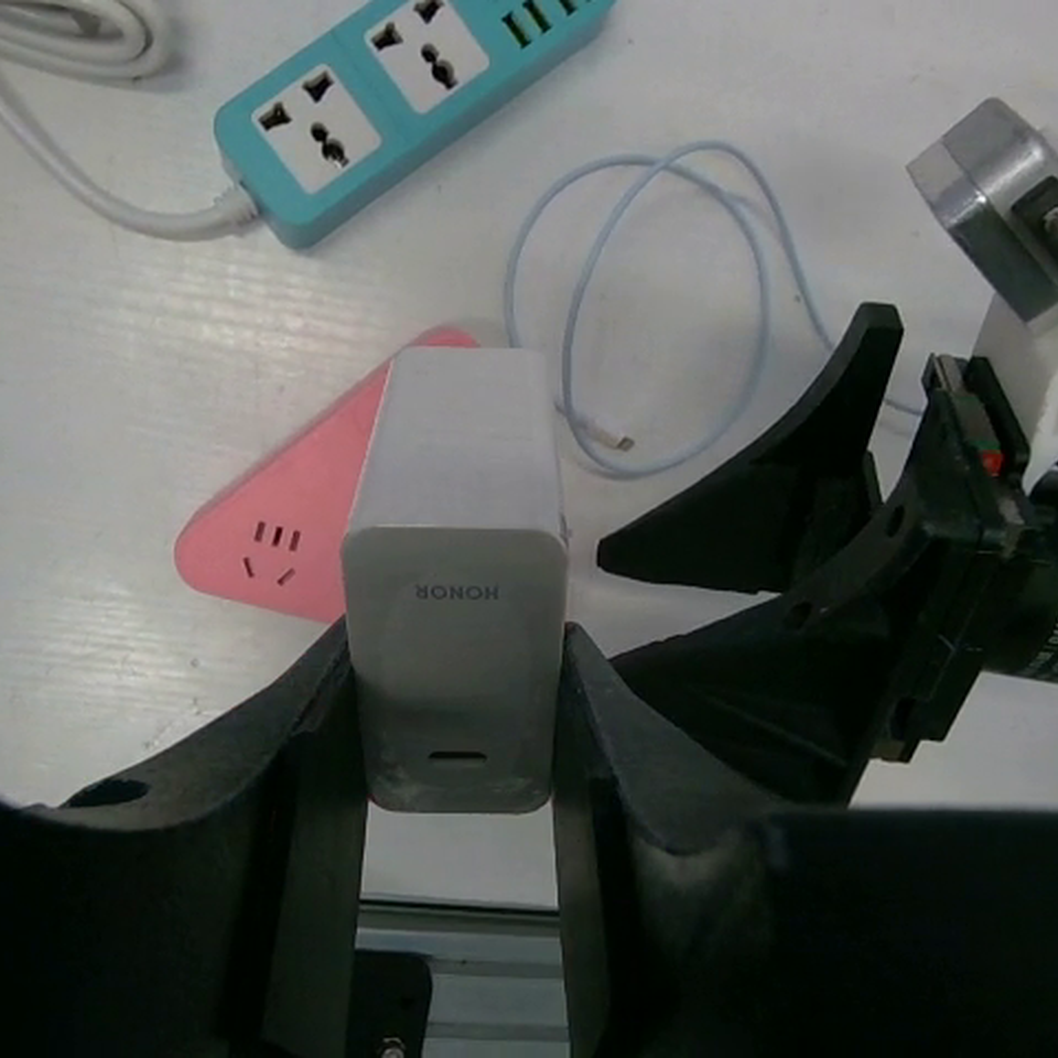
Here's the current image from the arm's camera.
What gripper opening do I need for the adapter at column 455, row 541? Approx. 2.8 cm.
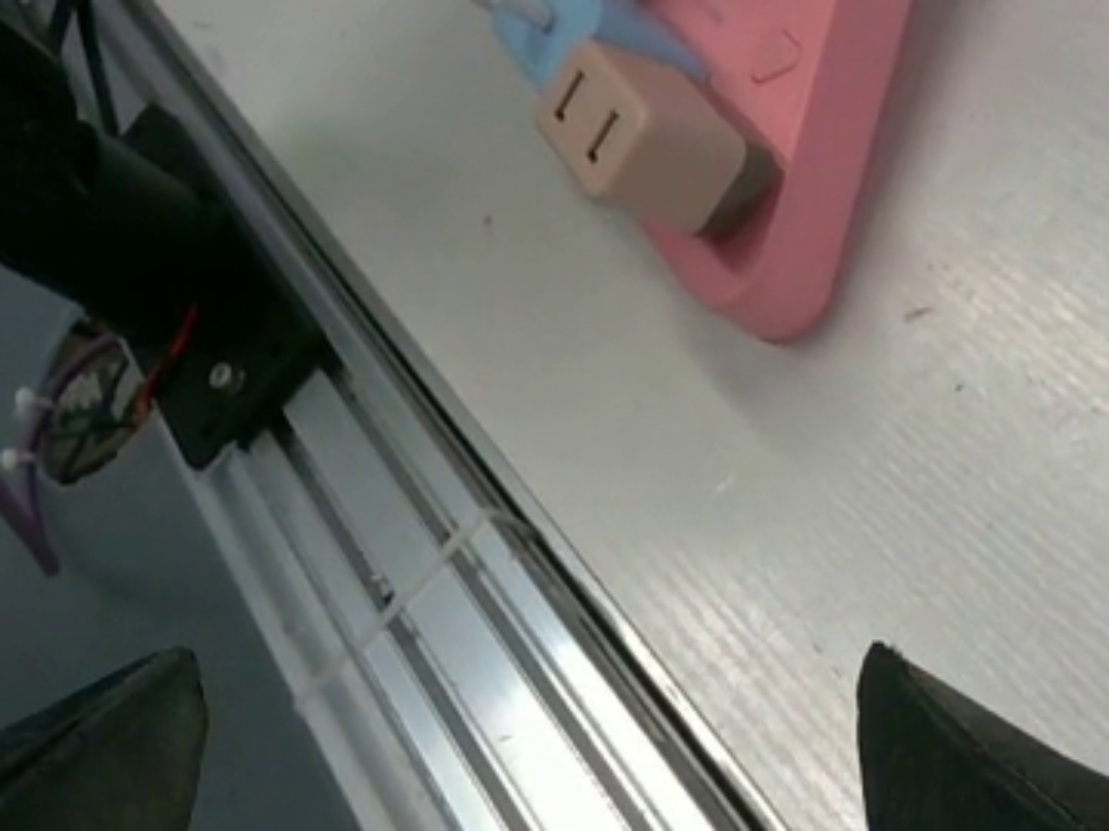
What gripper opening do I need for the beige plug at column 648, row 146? Approx. 5.7 cm.
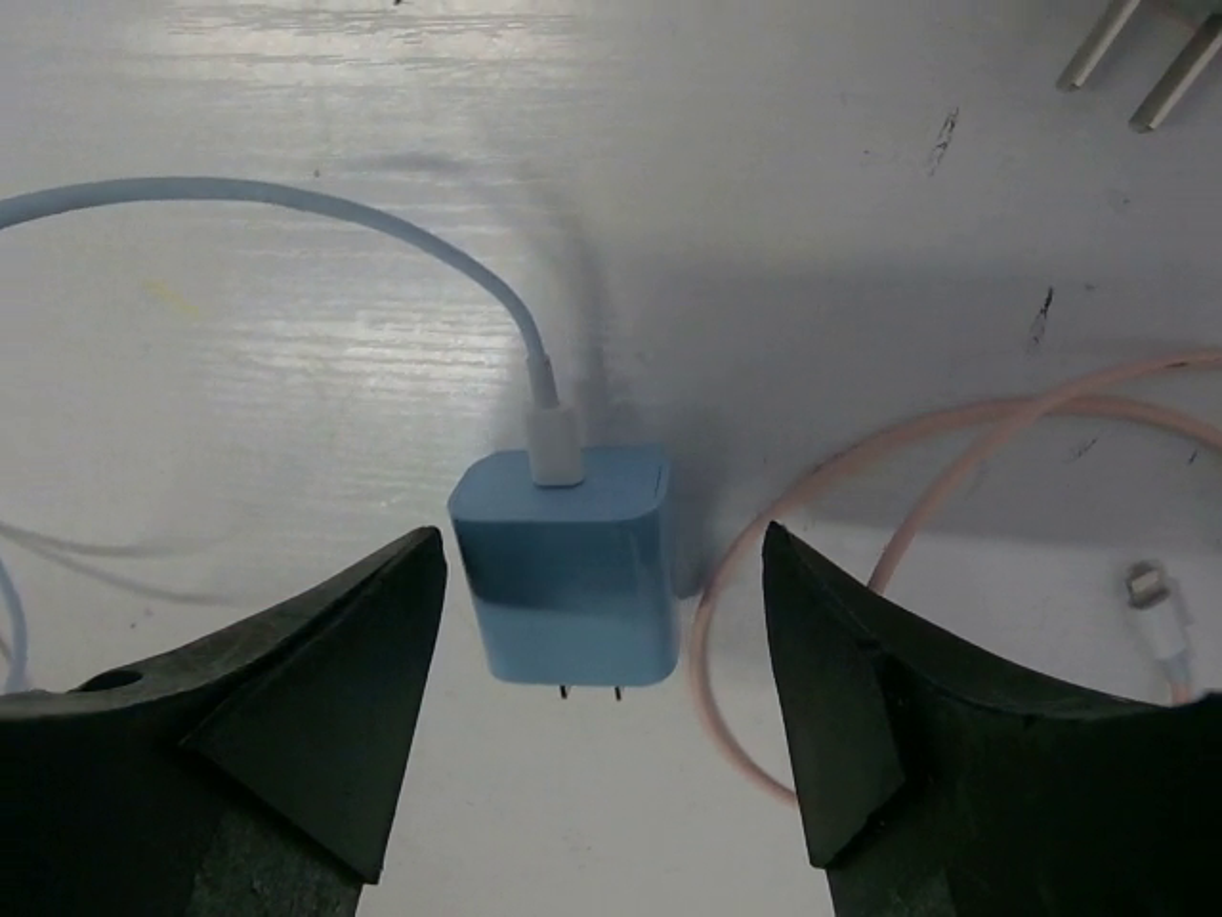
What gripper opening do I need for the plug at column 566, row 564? Approx. 4.0 cm.
